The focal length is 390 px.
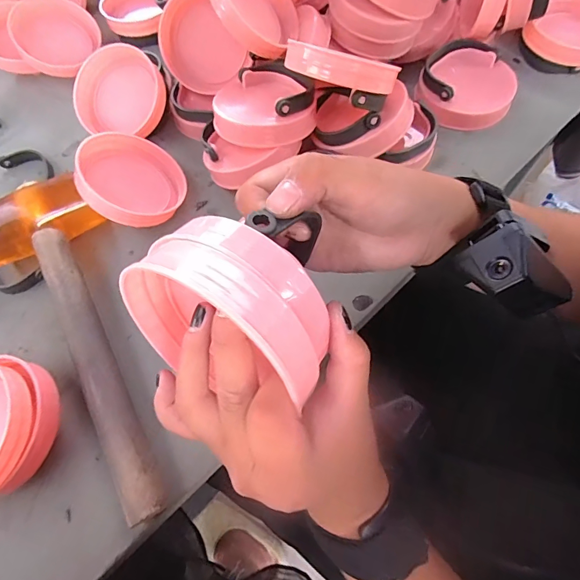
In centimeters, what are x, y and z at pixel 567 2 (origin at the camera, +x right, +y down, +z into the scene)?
(31.9, -33.1, 44.8)

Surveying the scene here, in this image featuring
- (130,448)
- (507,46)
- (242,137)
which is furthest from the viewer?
(507,46)

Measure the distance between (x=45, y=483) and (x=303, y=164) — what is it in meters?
0.29

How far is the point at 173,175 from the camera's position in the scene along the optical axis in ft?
1.26

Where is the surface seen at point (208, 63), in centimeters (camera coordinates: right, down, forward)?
(-8.7, -24.3, 40.3)

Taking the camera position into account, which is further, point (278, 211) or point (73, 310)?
point (73, 310)

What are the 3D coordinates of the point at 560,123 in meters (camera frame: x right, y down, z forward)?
(0.297, -0.184, 0.435)

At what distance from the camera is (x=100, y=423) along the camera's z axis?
10.88 inches

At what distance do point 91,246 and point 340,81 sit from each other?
0.27 meters

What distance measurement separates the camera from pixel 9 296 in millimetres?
353

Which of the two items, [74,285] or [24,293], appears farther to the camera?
[24,293]

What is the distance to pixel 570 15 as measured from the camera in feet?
1.47

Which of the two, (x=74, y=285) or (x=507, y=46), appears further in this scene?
(x=507, y=46)

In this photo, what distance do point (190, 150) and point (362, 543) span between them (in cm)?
37.9

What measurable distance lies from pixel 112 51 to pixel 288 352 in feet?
1.33

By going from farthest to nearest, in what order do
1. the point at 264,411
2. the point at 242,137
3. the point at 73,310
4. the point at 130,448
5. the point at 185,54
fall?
the point at 185,54, the point at 242,137, the point at 73,310, the point at 130,448, the point at 264,411

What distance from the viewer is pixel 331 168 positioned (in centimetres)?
16.9

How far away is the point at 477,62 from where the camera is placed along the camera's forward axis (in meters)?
0.42

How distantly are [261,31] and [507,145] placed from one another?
10.88 inches

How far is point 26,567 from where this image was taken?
0.27 meters

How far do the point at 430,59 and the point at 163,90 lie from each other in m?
0.29

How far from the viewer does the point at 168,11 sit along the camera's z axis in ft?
1.21

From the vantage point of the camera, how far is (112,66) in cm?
38.9
